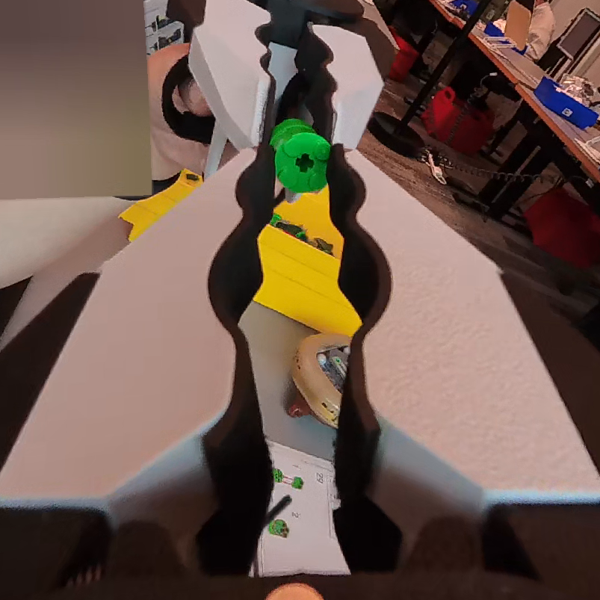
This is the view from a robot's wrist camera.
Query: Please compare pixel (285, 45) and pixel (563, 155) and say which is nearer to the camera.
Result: pixel (285, 45)
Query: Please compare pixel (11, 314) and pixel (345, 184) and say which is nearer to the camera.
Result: pixel (345, 184)
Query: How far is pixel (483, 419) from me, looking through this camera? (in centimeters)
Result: 7.5
